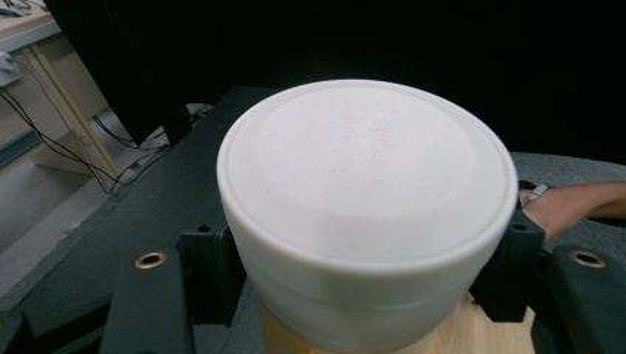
Find which of the spot at <157, 238> and the spot at <15, 245> lies farther from the camera.
Options: the spot at <15, 245> | the spot at <157, 238>
the spot at <15, 245>
Estimate depth: the spot at <126, 173>.
Options: 19 inches | 69 inches | 132 inches | 36 inches
69 inches
So how far away from us is the spot at <89, 37> in this picture?
Options: 396 inches | 190 inches | 91 inches | 44 inches
44 inches
How much is the distance from the spot at <245, 70> to the spot at <157, 238>?
Options: 14 inches | 82 inches | 25 inches | 45 inches
45 inches
Please report the distance between the lens and the spot at <245, 70>.
Options: 90 inches | 29 inches | 51 inches
51 inches
What's the distance from my viewpoint to the spot at <5, 151>?
Options: 47 inches | 29 inches
47 inches
Between the spot at <15, 245> and the spot at <89, 37>, what's the distance?
Options: 44 inches | 70 inches
44 inches
